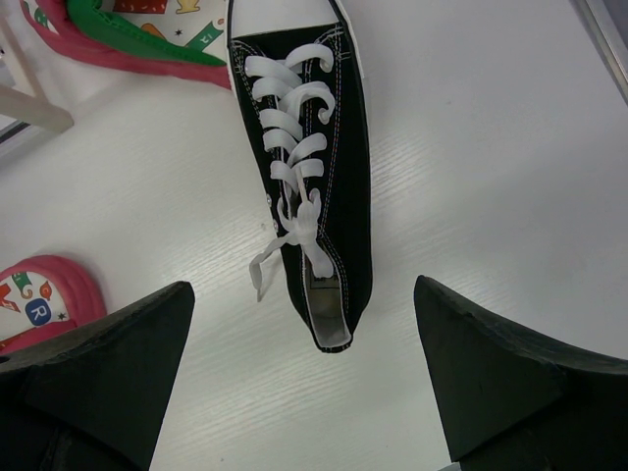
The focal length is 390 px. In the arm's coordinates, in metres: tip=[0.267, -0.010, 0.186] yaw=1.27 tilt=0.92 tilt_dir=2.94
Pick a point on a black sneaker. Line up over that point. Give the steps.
Black sneaker: at (295, 73)
Where the gripper would land: (327, 274)
Gap right in the picture ≈ -0.015 m
Gap up in the picture ≈ 0.120 m
Picture right, in the arm's axes = (cos(yaw), sin(yaw)) = (cos(1.27), sin(1.27)) = (0.296, 0.955)
Picture up, in the arm's axes = (-sin(yaw), cos(yaw)) = (-0.955, 0.296)
Move = gap right × picture right + gap up × picture up = -0.015 × (0.296, 0.955) + 0.120 × (-0.955, 0.296) = (-0.119, 0.021) m
New position = tip + move = (0.267, -0.010) + (-0.119, 0.021) = (0.148, 0.011) m
Length of the move = √((-0.119)² + 0.021²) = 0.121 m
Lined up already (within 0.02 m)? 0.121 ≥ 0.02, so no
